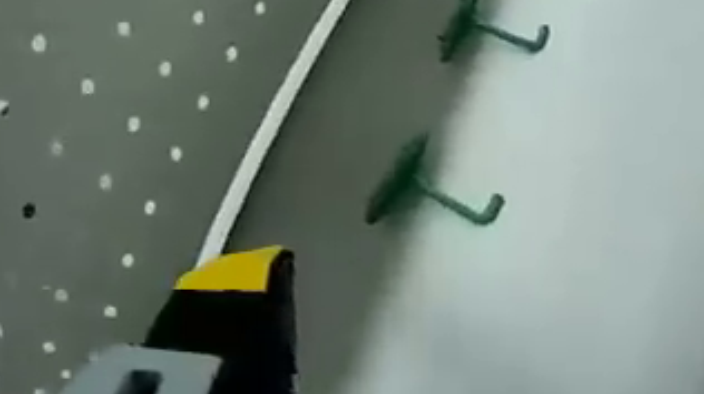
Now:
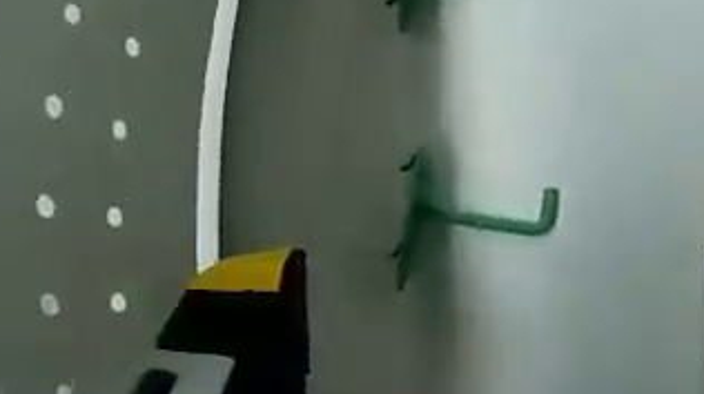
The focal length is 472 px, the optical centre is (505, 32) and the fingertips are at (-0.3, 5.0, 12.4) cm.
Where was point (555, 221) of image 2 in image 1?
[495, 218]
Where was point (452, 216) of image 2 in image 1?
[428, 191]
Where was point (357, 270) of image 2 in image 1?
[340, 201]
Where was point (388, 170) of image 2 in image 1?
[394, 143]
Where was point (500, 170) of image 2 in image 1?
[471, 171]
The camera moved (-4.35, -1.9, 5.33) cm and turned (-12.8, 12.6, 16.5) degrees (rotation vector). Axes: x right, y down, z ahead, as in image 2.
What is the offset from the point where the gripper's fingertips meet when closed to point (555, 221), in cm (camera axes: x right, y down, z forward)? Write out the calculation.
In image 1: (495, 218)
Lens distortion: small
With the camera's turn undone = (495, 218) rotated by (12.8, -12.6, -16.5) degrees = (431, 117)
Shift in x = 431 − 555 = -124 px
Pixels from centre = 431 − 505 = -74 px
Depth = (focal length × move right − pixels from centre × move ahead) ÷ shift = (472 × (-4.35) − (-74) × 5.33) ÷ (-124) = (-2053.2 − (-394.42)) ÷ (-124) = -1658.78 ÷ (-124) = 13.4 cm
Right of the camera ≈ 1.5 cm
Down from the camera ≈ 5.7 cm
From the fingertips = (right, down, depth) − fingertips = (1.5, 5.7, 13.4) − (-0.3, 5.0, 12.4) = (1.8, 0.7, 1.0) cm
Between the fingers? maybe
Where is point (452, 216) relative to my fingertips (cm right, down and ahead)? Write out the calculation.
In image 1: (428, 191)
Lens distortion: small
With the camera's turn undone = (428, 191) rotated by (12.8, -12.6, -16.5) degrees = (359, 116)
Shift in y = 116 − 216 = -100 px
Pixels from centre = 116 − 32 = 84 px
Depth = (focal length × move down − pixels from centre × move ahead) ÷ shift = (472 × (-1.9) − 84 × 5.33) ÷ (-100) = (-896.8 − 447.72) ÷ (-100) = -1344.52 ÷ (-100) = 13.4 cm
Right of the camera ≈ -1.6 cm
Down from the camera ≈ 5.6 cm
From the fingertips = (right, down, depth) − fingertips = (-1.6, 5.6, 13.4) − (-0.3, 5.0, 12.4) = (-1.3, 0.6, 1.0) cm
Between the fingers? maybe
